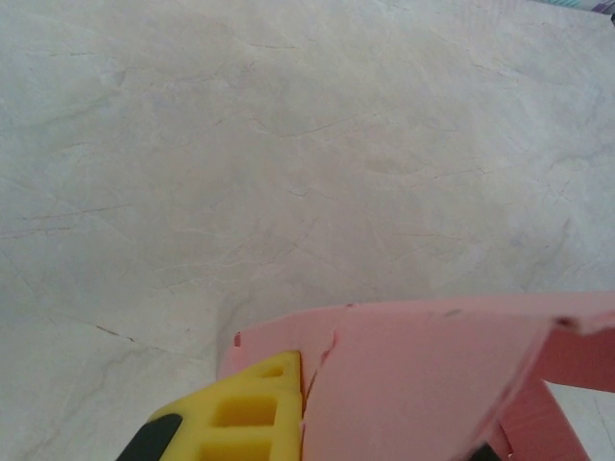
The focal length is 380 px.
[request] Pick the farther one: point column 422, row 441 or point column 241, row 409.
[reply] point column 241, row 409
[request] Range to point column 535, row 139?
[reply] around 333 millimeters
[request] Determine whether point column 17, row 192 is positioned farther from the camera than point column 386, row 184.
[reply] nope
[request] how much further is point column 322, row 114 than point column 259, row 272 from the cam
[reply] around 49 millimeters
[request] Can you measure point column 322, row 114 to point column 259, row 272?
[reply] around 117 millimeters
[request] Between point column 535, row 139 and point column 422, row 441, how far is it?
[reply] around 362 millimeters
